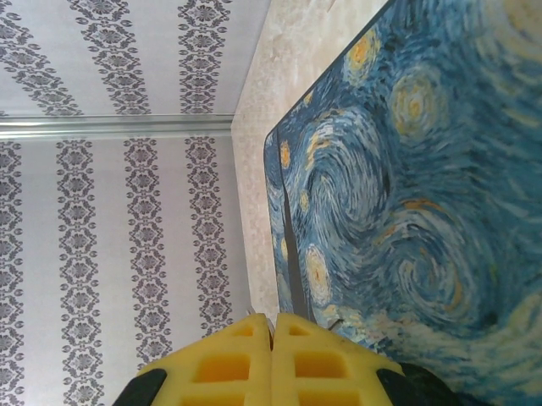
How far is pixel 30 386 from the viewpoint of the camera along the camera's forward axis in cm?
62.2

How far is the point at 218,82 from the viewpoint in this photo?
0.64 metres

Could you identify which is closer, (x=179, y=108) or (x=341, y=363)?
(x=341, y=363)

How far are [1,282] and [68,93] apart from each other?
38.7 centimetres

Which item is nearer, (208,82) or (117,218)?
(208,82)

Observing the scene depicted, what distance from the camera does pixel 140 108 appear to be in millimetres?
700

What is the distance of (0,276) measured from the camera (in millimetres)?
638

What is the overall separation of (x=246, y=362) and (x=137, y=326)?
0.70m

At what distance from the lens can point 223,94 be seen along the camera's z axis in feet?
2.24

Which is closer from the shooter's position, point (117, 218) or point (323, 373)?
point (323, 373)

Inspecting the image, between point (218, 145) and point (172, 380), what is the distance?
2.496ft

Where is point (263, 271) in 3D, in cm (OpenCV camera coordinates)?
(-1.2, 10.7, 55.2)

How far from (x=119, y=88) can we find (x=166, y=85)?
8.5cm

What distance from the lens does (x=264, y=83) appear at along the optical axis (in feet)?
1.47

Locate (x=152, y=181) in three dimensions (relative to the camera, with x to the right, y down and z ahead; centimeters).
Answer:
(-26.4, -5.6, 74.2)

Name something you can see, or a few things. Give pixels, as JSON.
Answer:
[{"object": "box lid", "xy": [406, 194]}]

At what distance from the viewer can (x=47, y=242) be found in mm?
669

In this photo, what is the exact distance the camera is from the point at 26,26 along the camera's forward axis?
44.1 cm
